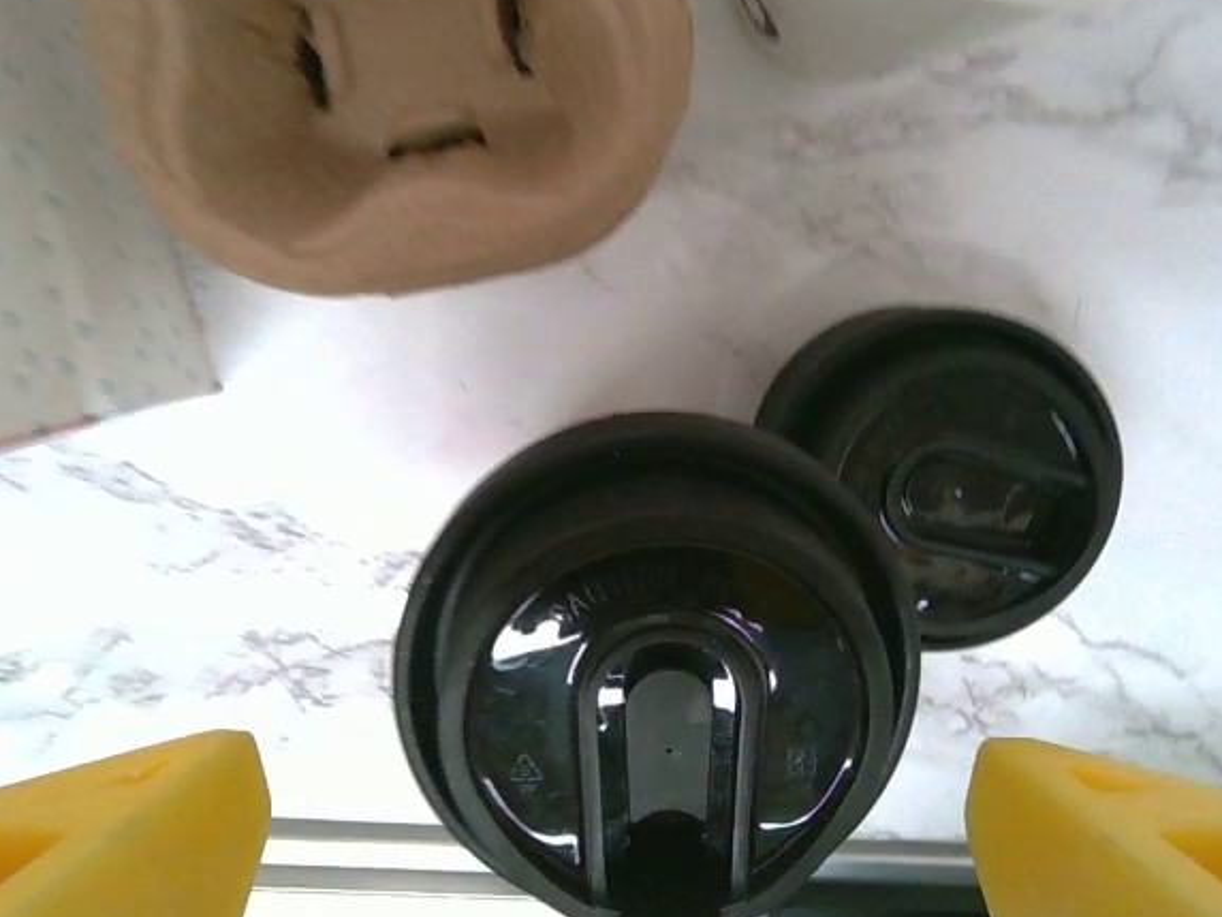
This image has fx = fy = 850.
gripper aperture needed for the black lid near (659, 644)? About 83 mm.
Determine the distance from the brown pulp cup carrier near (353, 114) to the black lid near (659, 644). About 138 mm, straight-line.
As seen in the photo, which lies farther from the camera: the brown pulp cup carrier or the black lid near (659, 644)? The brown pulp cup carrier.
